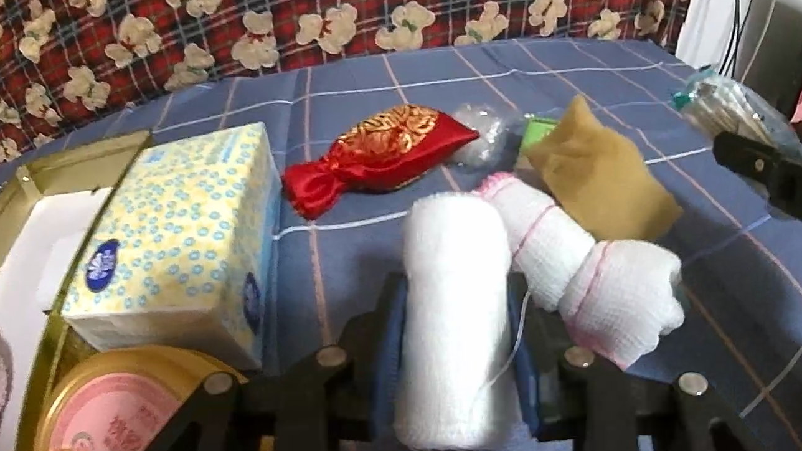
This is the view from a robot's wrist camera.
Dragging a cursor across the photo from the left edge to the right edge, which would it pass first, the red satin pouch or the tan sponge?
The red satin pouch.
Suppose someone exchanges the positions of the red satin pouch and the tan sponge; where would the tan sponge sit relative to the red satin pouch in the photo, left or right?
Left.
